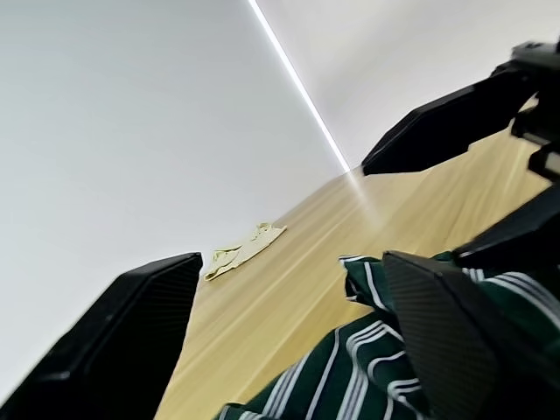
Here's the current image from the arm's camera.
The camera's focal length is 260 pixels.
How far away does the striped cloth at (350, 367) sit from the point where this was shot (cm)?
16.6
I want to know how far the small pale yellow cloth at (241, 248) is from the camera. In cm, please.
71.2
distance from camera to the point at (355, 107) (cm)?
90.1
